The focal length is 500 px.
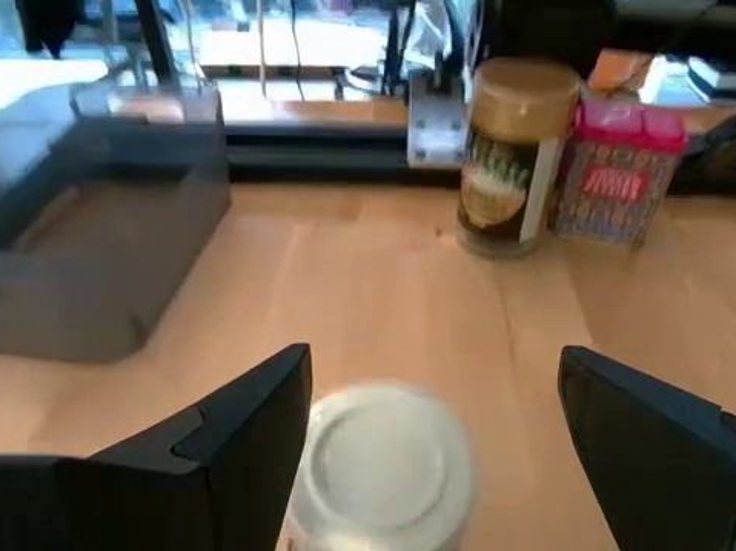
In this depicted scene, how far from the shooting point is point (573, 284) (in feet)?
1.03

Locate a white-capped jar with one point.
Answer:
[384, 459]

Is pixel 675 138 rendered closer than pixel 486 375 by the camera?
No

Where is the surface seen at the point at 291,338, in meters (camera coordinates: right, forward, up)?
(-0.043, 0.282, -0.036)

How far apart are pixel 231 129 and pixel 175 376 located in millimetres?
250

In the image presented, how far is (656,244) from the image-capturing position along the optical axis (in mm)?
342

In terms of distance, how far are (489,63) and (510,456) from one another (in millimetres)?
219

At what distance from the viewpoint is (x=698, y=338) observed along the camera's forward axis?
0.28 metres

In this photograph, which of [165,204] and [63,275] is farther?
[165,204]

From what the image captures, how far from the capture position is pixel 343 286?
1.028 ft

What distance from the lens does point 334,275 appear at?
1.053 ft

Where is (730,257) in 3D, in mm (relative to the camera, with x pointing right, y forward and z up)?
(247, 332, 12)

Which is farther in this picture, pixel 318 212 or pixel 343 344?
pixel 318 212

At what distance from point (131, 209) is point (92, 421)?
7.37 inches

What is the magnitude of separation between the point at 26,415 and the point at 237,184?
0.22 metres

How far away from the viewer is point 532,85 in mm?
271

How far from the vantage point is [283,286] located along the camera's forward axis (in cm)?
31.4

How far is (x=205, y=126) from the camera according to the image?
360mm
